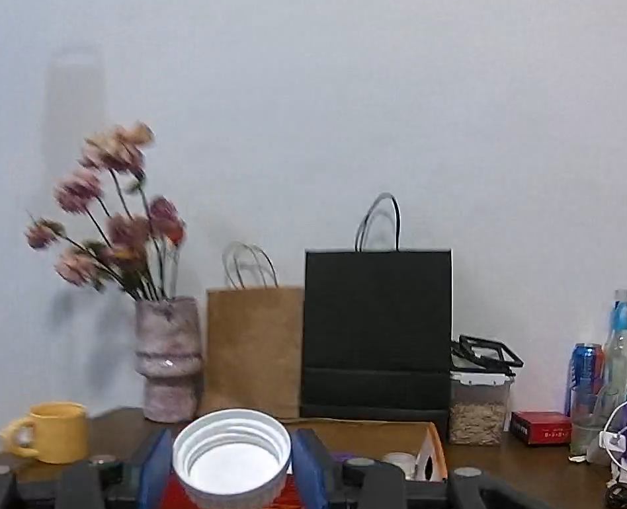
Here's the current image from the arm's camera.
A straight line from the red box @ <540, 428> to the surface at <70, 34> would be 142.2 cm long.
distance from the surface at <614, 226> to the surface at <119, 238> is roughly 91.8 cm
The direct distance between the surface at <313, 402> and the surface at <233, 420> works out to 69.8 cm.
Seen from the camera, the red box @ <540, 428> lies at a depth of 73.2 cm.
